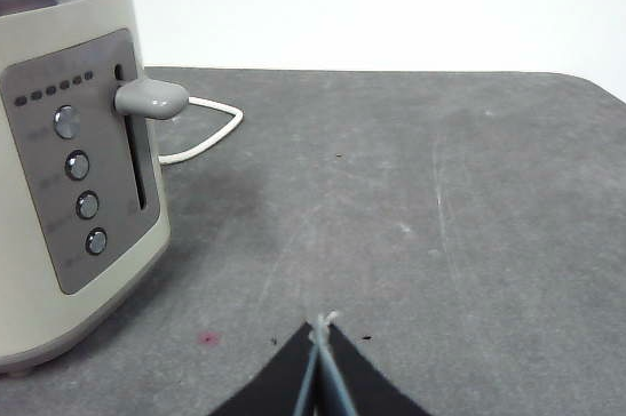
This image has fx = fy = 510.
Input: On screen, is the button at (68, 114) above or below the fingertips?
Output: above
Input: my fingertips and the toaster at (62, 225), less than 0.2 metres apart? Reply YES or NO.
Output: YES
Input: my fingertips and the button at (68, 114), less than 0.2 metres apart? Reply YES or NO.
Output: YES
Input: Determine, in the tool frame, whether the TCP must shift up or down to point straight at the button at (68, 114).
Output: up
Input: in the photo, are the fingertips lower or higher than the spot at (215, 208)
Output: lower
